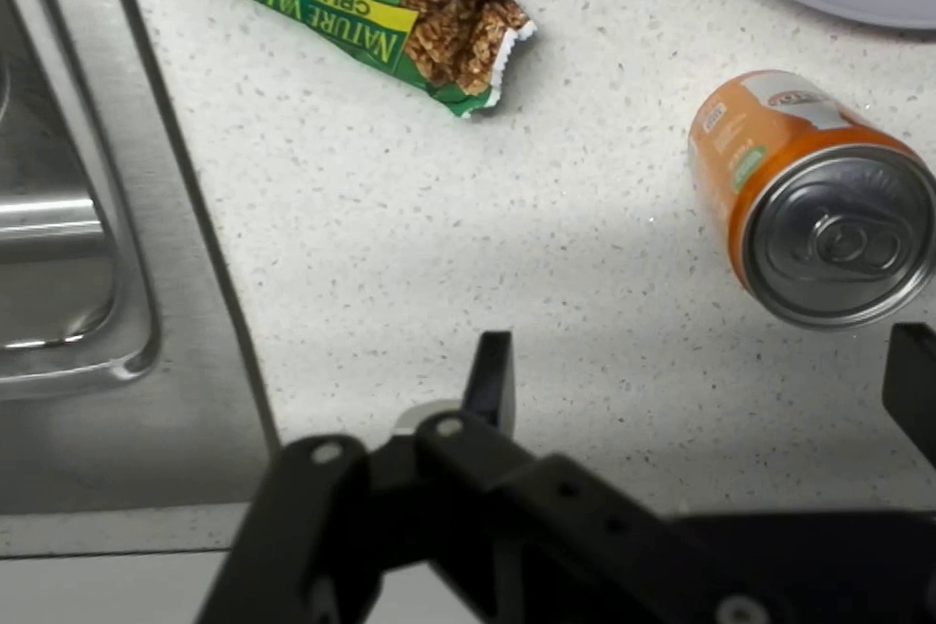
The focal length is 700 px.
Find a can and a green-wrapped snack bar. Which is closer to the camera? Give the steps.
Can: pixel (818, 191), depth ≈ 17.7 cm
Green-wrapped snack bar: pixel (426, 25), depth ≈ 23.6 cm
Compare the depths: 17.7 < 23.6
Closer to the camera: can
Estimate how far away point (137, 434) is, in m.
0.347
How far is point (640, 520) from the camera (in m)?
0.087
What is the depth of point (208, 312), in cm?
31.5
